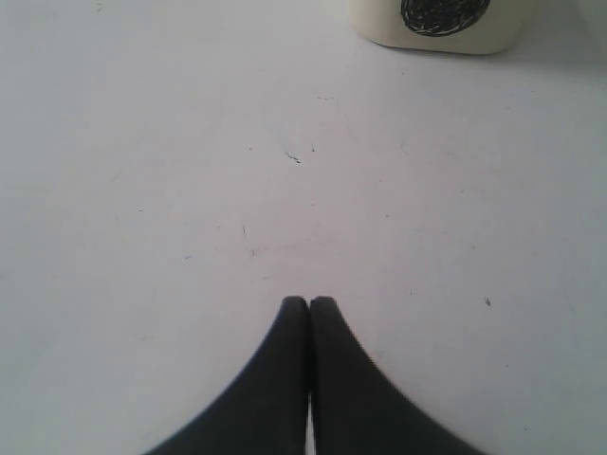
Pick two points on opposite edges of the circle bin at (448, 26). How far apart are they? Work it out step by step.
Physical size ≈ 13.9 cm
Edges: (354, 27), (523, 27)
Size in pixels = 523 - 354 = 169 px
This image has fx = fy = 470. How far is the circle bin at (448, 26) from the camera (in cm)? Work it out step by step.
Distance from the camera = focal length × physical size / size in pixels = 470 × 13.9 / 169 = 38.7 cm
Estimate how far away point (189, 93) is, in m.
0.35
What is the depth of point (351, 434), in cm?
6.3
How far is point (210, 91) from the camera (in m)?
0.35
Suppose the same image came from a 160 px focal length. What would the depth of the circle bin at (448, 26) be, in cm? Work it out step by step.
Distance from the camera = focal length × physical size / size in pixels = 160 × 13.9 / 169 = 13.2 cm
